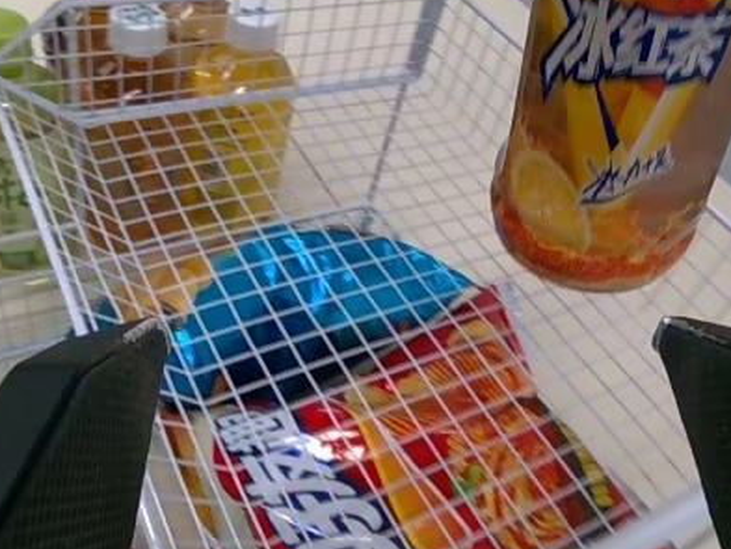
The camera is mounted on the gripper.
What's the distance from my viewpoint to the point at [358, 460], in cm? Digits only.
29.4
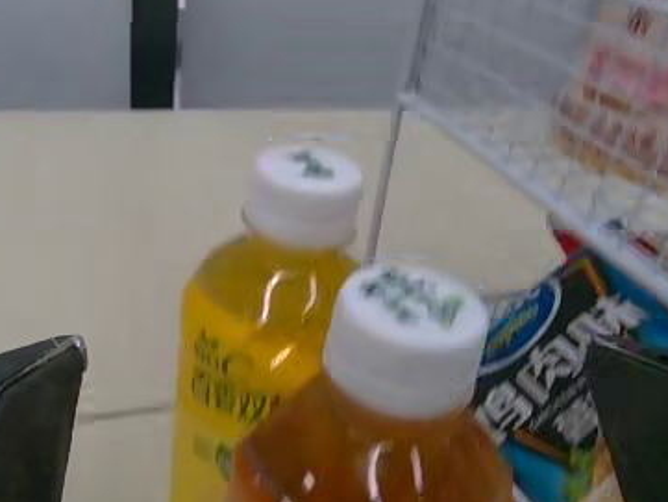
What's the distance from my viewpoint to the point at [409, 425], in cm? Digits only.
13.9
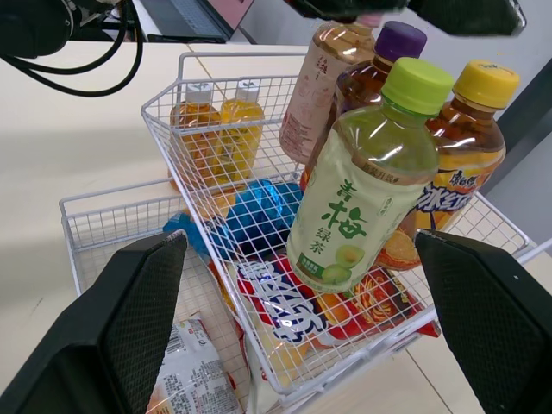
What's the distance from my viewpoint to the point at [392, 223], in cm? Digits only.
20.4
